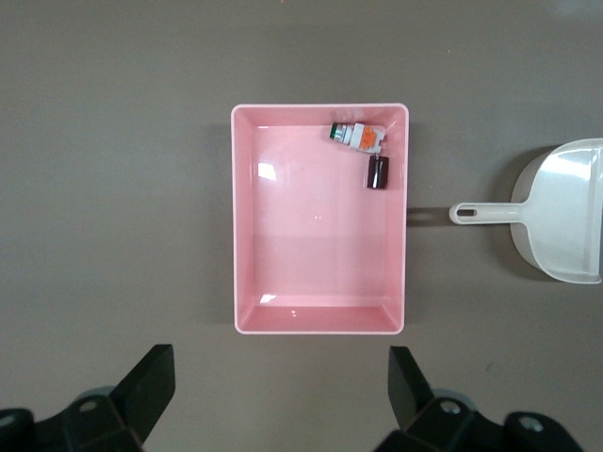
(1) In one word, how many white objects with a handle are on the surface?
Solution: One
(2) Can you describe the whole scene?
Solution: A pink rectangular tray sits on a plain grey surface, with a couple of small items near its upper right corner. To its right is a white object with a handle, partly cut off by the edge of the photo. Two black gripper fingers reach in from the bottom.
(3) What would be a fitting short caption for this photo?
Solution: Robot gripper facing a pink tray
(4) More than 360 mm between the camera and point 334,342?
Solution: yes
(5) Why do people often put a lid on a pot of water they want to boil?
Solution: The lid traps heat, so the water boils faster.
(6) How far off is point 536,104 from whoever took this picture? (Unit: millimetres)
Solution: 592 mm
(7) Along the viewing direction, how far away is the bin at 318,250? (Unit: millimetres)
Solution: 612 mm
